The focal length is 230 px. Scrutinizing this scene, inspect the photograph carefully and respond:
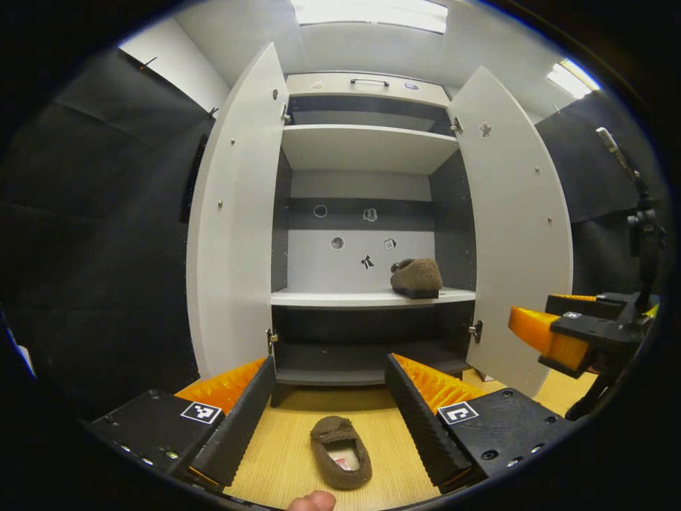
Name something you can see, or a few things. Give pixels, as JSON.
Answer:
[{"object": "wooden floor", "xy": [291, 454]}, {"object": "shoe cabinet", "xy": [369, 85]}]

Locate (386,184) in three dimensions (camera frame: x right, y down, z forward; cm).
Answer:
(16.1, -28.1, 74.9)

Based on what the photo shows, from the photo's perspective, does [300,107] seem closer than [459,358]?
No

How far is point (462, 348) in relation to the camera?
0.461 meters

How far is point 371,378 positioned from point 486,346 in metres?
0.251

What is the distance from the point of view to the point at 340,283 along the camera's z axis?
743 millimetres

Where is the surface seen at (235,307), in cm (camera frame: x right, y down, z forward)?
(-13.7, 7.7, 26.5)

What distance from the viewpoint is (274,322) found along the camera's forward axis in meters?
0.467

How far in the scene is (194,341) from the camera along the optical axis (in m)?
0.177

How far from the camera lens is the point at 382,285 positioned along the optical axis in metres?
0.746

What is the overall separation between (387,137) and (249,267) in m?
0.493

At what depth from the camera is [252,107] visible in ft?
0.868

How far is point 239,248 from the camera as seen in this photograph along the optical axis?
288mm

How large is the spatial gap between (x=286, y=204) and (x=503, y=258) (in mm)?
623

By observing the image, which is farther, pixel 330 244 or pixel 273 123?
pixel 330 244

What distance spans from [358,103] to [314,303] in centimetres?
63.7

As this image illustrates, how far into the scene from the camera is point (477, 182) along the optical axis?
0.421 meters

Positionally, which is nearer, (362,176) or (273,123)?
(273,123)
